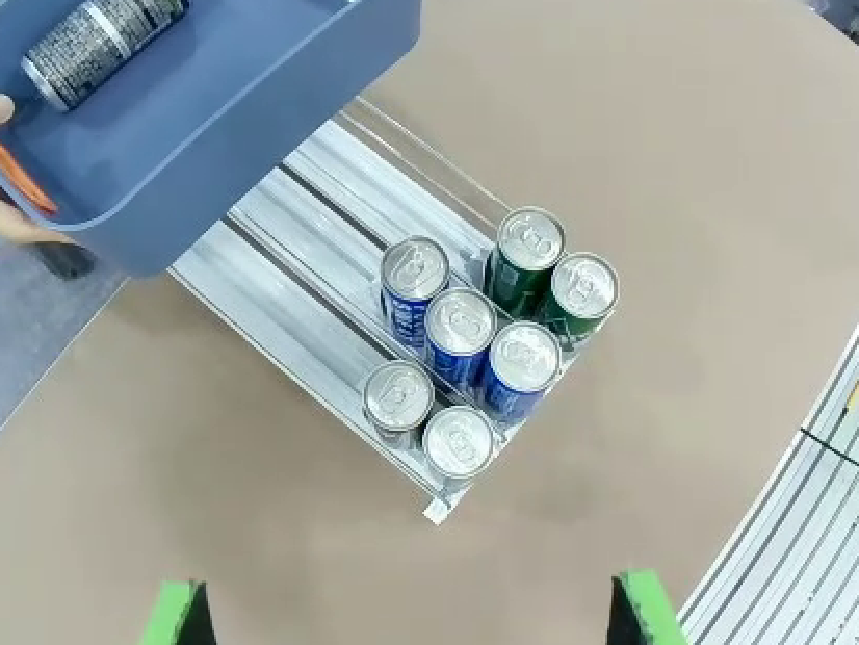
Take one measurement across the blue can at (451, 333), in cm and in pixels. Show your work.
Real size ≈ 4.6 cm
Edge pixels: (427, 324), (487, 348)
Size in the image = √((487 − 427)² + (348 − 324)²) = 65 px
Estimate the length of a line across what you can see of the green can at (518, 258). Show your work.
Real size ≈ 4.4 cm
Edge pixels: (494, 248), (549, 272)
Size in the image = √((549 − 494)² + (272 − 248)²) = 60 px
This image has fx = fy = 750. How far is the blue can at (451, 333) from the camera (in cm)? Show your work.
Distance from the camera = focal length × real size / size in the image = 750 × 4.6 / 65 = 53.1 cm
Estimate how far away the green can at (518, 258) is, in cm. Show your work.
Distance from the camera = focal length × real size / size in the image = 750 × 4.4 / 60 = 55.0 cm
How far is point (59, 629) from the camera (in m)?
0.610
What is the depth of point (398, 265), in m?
0.546
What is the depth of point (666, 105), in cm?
73.9
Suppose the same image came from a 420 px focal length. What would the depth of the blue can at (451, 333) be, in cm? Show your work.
Distance from the camera = focal length × real size / size in the image = 420 × 4.6 / 65 = 29.7 cm
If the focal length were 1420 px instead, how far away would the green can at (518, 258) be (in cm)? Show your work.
Distance from the camera = focal length × real size / size in the image = 1420 × 4.4 / 60 = 104.1 cm
